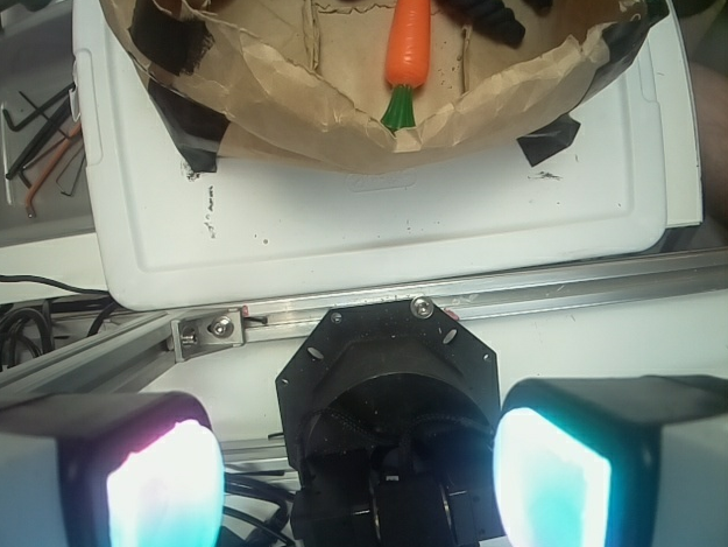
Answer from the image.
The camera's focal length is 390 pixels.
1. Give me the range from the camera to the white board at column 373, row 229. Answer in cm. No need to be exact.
27 cm.
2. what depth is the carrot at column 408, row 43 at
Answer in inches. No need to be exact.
10 in.
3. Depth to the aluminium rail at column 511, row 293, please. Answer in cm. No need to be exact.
27 cm.
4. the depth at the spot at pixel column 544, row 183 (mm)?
269 mm.
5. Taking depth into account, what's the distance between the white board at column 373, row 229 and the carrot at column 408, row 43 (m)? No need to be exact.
0.13 m.
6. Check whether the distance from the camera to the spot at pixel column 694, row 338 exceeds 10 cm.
Yep.
